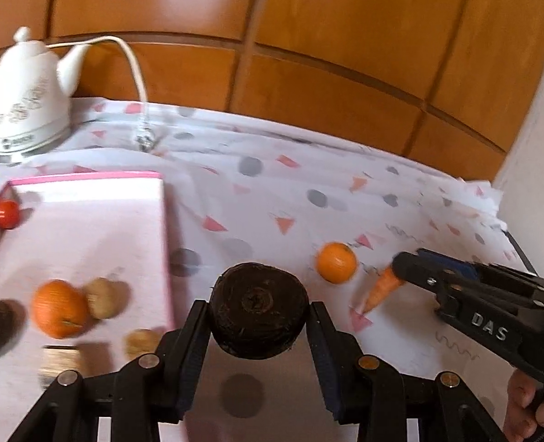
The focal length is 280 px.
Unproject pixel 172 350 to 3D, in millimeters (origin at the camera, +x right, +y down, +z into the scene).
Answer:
(-32, 42, 81)

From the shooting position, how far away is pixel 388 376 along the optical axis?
0.07 meters

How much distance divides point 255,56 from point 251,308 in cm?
45.3

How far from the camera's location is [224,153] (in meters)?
0.40

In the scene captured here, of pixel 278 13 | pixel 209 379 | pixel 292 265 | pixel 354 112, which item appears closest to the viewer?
pixel 209 379

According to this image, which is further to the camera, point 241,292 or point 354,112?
point 354,112

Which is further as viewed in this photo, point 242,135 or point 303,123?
point 303,123

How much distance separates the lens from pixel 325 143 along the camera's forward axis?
51.6cm

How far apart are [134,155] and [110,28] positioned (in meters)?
0.28

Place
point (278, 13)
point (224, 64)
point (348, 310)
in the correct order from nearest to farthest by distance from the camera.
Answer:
1. point (348, 310)
2. point (278, 13)
3. point (224, 64)

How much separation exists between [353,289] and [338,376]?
20.5cm

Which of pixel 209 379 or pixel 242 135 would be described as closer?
pixel 209 379

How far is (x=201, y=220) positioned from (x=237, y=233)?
0.130 ft

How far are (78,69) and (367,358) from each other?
476 mm

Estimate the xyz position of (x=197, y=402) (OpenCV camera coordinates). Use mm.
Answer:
(-45, 113, 144)

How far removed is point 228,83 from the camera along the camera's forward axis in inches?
17.71

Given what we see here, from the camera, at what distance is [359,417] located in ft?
0.21

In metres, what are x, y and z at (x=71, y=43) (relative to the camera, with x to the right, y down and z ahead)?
(-0.354, -0.330, 0.334)

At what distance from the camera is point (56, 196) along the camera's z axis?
23.5 cm

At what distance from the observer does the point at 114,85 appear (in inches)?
16.03

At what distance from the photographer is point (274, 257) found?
0.27 m

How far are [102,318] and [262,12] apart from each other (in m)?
0.48

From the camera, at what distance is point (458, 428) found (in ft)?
0.14
